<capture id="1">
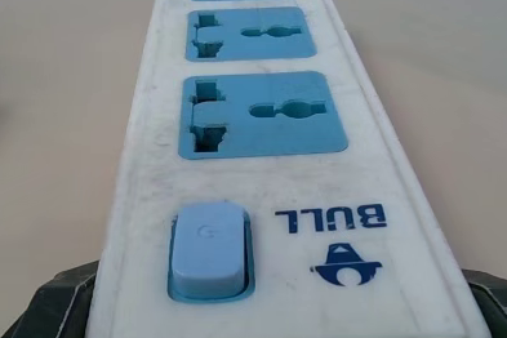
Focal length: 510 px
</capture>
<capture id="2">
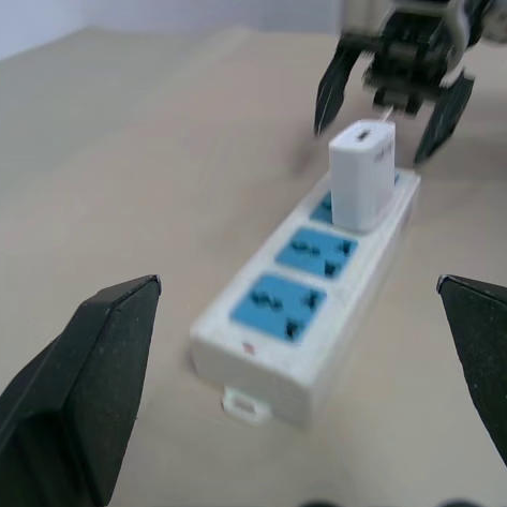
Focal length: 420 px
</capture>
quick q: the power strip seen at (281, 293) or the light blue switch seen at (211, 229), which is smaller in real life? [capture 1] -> the light blue switch
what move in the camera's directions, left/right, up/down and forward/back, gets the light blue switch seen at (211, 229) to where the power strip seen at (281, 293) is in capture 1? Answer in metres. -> 0.010 m right, 0.009 m down, 0.005 m back
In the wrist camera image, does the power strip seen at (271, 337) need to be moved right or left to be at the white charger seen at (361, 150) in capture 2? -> right
